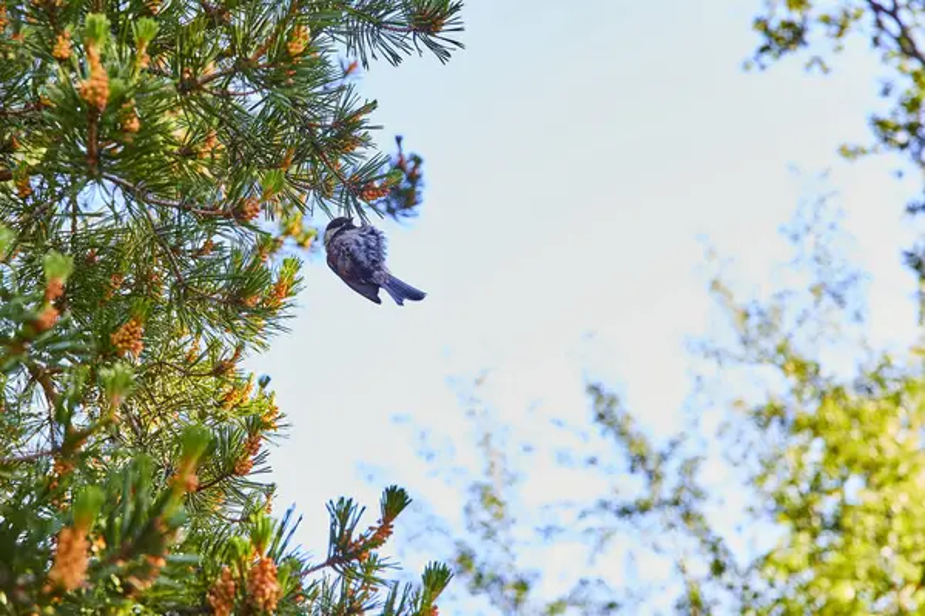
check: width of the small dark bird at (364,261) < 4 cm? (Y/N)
N
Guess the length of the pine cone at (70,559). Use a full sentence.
The estimated length of the pine cone at (70,559) is 3.8 cm.
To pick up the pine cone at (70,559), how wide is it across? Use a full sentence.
The real width of the pine cone at (70,559) is roughly 2.0 cm.
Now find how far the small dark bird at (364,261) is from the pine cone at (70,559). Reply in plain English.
Straight-line distance, the pine cone at (70,559) to the small dark bird at (364,261): 55.2 cm.
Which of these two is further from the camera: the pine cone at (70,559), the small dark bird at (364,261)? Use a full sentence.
Given the pine cone at (70,559) and the small dark bird at (364,261), the farther one from the lens is the small dark bird.
